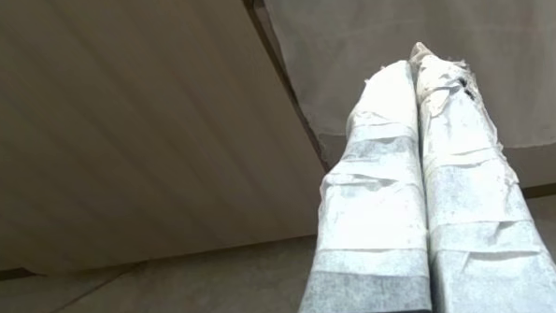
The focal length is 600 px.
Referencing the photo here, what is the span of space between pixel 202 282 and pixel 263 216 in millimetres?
168

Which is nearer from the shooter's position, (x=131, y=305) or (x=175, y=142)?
(x=175, y=142)

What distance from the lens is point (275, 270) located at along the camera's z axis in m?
0.79

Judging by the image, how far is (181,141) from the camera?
1.854ft

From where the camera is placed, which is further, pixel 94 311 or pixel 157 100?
pixel 94 311

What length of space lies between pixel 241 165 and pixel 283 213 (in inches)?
4.44

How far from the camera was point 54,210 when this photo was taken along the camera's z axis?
2.238ft

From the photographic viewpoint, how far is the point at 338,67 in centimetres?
48.2

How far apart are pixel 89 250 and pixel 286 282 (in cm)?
24.0

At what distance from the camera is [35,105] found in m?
0.52

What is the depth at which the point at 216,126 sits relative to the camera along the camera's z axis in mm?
547

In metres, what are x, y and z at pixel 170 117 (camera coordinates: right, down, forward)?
(-0.089, -0.035, 0.532)

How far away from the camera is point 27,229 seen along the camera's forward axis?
72.1 cm

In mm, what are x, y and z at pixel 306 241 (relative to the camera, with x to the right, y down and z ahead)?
(40, 109, 800)

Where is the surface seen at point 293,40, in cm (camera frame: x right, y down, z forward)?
(1.4, -9.0, 46.4)

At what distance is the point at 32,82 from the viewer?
0.49 meters

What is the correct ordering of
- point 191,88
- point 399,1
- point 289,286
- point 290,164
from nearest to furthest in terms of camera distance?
point 399,1
point 191,88
point 290,164
point 289,286

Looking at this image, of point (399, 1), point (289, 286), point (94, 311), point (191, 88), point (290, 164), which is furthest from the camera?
point (94, 311)

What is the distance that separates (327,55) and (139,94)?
6.11 inches

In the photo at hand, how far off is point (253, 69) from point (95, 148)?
184 mm

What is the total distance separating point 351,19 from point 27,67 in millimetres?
244

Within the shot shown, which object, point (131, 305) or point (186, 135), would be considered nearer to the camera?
point (186, 135)

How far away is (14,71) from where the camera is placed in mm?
477
